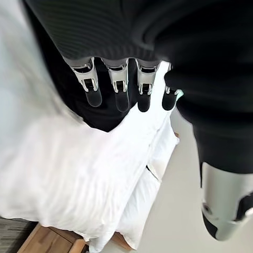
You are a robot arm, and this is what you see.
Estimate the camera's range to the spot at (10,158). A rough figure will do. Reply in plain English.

The camera is separated from the spot at (10,158) by 23 cm.

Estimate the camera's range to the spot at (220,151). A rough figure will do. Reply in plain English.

The camera is separated from the spot at (220,151) by 6 cm.

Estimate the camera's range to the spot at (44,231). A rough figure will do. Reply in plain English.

The camera is separated from the spot at (44,231) by 109 cm.

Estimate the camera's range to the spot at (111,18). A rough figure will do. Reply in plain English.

The camera is separated from the spot at (111,18) by 6 cm.

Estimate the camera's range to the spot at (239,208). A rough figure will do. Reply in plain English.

The camera is separated from the spot at (239,208) by 7 cm.

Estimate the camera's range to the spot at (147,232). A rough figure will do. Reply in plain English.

The camera is separated from the spot at (147,232) by 113 cm.

